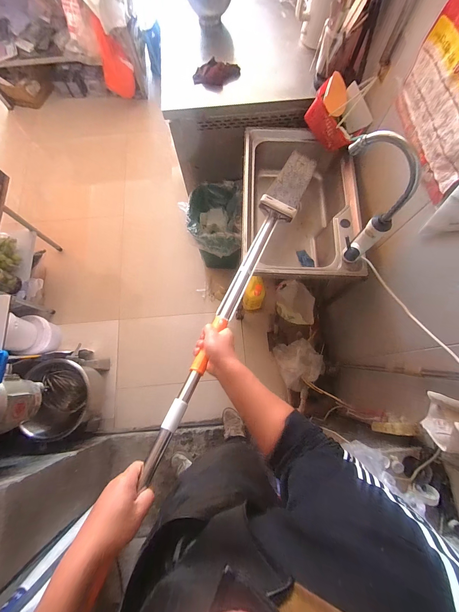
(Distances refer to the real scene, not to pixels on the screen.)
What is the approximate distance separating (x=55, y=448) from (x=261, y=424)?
129.4cm

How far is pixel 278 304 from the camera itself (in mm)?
1331

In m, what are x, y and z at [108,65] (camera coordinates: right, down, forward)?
(-0.878, -1.735, 1.787)

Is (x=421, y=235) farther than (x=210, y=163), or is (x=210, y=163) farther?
(x=210, y=163)

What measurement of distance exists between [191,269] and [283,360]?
2.769 feet

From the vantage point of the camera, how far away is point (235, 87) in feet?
3.404

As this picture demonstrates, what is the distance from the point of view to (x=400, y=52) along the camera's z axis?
78.6 centimetres

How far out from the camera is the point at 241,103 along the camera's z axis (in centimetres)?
103.6

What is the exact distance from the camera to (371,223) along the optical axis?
28.87 inches

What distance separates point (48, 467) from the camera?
0.910 metres

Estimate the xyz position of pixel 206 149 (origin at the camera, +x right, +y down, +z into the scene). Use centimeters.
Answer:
(-10.9, -75.2, 119.2)

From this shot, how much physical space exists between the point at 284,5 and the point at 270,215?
1.167 metres

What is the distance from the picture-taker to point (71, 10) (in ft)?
5.122

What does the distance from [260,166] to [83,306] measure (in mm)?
1391

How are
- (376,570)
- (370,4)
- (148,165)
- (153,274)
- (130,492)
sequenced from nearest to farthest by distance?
(376,570)
(130,492)
(370,4)
(153,274)
(148,165)

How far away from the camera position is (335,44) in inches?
36.13

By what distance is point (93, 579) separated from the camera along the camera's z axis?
32.5cm

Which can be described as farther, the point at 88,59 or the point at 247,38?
the point at 88,59

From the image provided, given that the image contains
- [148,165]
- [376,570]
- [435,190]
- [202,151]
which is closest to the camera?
[376,570]

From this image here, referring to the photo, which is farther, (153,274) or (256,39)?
(153,274)

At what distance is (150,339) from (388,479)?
136.5 centimetres

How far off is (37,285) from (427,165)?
198.0 cm

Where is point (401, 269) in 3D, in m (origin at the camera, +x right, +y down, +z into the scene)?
(0.578, -0.122, 0.829)
